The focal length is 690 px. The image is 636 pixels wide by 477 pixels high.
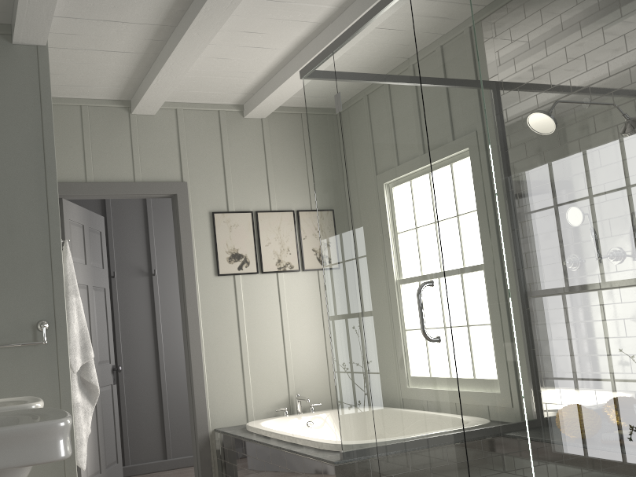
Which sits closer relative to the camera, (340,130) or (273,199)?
(340,130)

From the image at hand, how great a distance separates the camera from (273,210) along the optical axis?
5.14 metres

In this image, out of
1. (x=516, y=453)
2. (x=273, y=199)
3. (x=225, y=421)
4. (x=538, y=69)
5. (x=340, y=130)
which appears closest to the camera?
(x=516, y=453)

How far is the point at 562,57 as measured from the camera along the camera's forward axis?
101 inches

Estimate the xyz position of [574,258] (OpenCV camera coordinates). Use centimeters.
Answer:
(85, 7, 244)

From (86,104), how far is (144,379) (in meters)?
2.42

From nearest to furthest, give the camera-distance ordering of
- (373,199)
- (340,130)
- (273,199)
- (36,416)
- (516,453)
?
(36,416), (516,453), (373,199), (340,130), (273,199)

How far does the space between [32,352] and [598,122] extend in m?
2.66

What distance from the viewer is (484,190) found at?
2375mm

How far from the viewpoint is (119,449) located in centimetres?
502

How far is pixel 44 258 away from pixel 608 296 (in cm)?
252

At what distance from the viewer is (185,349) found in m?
4.74

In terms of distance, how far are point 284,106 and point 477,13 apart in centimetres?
304

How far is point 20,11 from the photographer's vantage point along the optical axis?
10.4 feet

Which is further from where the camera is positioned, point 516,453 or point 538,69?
point 538,69

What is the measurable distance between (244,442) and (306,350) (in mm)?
1062

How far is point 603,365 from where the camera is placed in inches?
95.2

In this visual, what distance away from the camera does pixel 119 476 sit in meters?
4.97

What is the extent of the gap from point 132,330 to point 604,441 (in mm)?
4270

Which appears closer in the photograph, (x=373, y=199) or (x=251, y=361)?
(x=373, y=199)

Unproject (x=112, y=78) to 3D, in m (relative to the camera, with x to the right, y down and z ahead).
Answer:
(-1.31, -1.02, 4.36)

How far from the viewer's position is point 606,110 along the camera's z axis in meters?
2.62

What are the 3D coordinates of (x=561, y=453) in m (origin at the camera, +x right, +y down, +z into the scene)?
(0.76, 0.68, 2.28)
